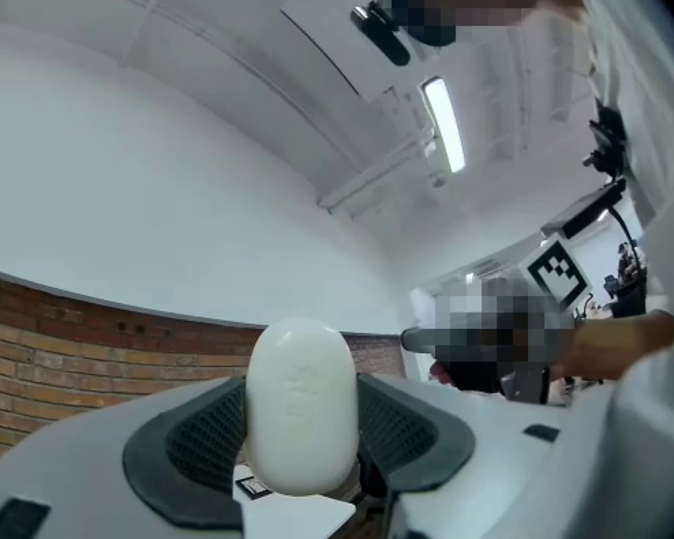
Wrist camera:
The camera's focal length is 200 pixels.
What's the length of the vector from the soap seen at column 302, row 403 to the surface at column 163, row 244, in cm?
Just about 90.4 centimetres.
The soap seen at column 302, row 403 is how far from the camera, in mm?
83 millimetres.
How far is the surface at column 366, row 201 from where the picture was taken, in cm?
Somewhere near 274.4 centimetres.
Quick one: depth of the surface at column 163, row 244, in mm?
About 653 millimetres from the camera.
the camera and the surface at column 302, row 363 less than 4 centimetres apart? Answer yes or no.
no
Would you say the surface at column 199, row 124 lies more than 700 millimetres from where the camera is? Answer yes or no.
yes
